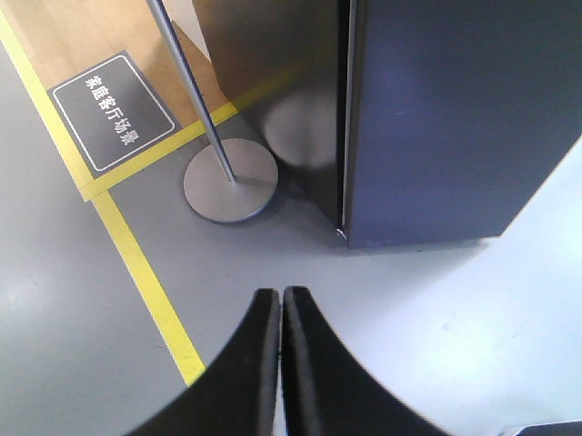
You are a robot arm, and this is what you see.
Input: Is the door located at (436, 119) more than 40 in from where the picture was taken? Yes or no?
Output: No
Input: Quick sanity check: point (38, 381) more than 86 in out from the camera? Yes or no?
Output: No
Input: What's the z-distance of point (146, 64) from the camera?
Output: 60.0 in
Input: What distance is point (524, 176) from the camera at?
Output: 32.0 in
